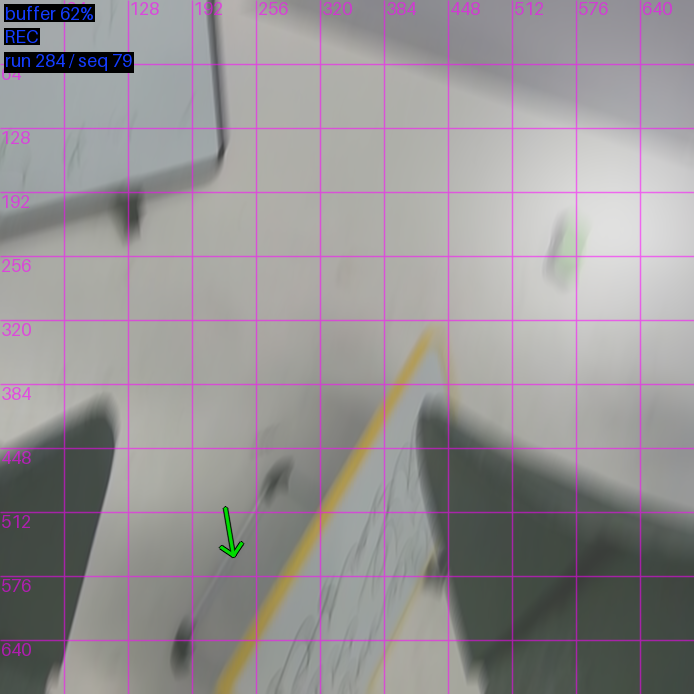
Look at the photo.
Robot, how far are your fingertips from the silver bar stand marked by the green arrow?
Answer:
307 mm.
